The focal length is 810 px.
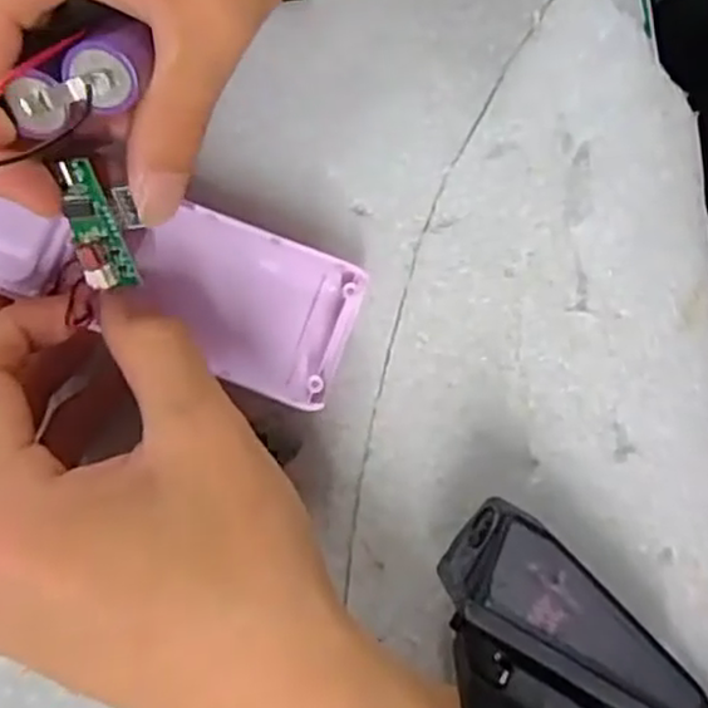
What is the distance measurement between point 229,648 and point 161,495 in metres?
0.036

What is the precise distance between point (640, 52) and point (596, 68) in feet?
0.053

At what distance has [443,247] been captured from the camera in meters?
0.253

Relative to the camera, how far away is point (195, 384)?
0.208m

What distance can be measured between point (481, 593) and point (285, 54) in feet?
0.554

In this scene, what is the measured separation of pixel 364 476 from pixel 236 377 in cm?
5.1

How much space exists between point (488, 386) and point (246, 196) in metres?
0.096

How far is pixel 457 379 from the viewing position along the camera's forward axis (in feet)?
0.828

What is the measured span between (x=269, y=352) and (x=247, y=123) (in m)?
0.073

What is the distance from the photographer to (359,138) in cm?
25.4

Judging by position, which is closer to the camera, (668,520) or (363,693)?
(363,693)

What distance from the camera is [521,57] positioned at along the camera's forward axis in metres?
0.251

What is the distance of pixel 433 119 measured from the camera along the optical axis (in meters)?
0.253

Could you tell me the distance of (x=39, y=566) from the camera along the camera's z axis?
17.9 cm

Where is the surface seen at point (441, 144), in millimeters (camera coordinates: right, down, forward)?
(28, -68, 253)

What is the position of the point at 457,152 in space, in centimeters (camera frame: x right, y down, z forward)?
(3.4, -6.5, 25.3)

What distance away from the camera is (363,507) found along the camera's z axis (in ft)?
0.830

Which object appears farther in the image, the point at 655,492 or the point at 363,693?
the point at 655,492

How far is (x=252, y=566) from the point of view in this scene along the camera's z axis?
0.188 m

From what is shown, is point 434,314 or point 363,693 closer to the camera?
point 363,693

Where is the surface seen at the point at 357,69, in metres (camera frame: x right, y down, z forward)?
(0.001, -0.093, 0.253)
